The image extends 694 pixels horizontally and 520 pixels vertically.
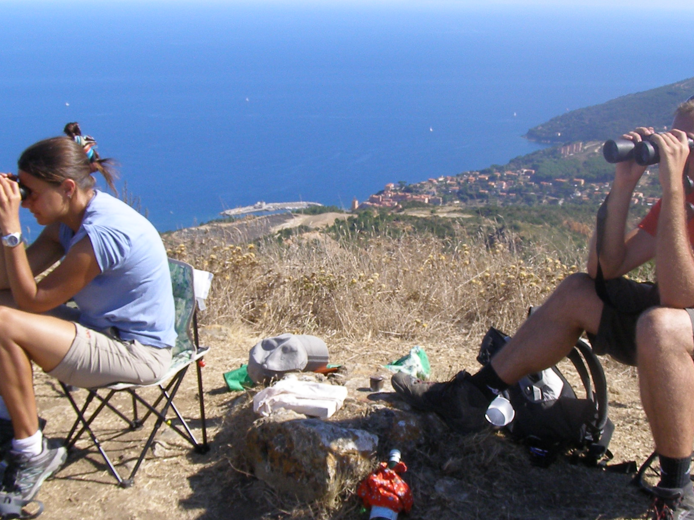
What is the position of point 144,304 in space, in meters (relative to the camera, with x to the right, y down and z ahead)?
(-0.81, 0.18, 2.90)

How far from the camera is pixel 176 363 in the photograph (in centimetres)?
304

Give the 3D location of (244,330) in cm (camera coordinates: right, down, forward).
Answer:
(-68, 48, 485)

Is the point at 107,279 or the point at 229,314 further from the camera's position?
the point at 229,314

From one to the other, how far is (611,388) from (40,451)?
9.19 feet

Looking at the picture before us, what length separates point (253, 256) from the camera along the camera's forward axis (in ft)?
17.0

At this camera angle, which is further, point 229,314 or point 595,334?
point 229,314

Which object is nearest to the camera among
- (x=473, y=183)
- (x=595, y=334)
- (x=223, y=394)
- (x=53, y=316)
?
(x=595, y=334)

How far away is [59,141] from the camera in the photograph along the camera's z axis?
2.77 m

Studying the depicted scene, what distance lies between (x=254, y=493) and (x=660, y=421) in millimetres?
1541

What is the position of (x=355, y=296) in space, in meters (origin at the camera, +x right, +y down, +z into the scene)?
(0.06, 0.25, 4.85)

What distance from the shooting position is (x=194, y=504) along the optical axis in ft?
9.32

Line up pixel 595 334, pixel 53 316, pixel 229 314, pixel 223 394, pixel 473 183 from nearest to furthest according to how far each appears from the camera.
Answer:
pixel 595 334 → pixel 53 316 → pixel 223 394 → pixel 229 314 → pixel 473 183

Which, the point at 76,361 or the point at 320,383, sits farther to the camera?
the point at 320,383

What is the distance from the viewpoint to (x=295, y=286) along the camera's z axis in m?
5.00

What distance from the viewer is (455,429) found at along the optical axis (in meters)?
3.00

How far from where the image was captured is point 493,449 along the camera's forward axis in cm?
287

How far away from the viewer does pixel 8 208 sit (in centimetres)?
269

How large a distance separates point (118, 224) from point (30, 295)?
41 centimetres

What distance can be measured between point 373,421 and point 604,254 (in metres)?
1.16

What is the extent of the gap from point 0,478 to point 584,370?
7.67 feet

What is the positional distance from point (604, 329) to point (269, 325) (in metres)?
2.80

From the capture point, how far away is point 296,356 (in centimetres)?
363
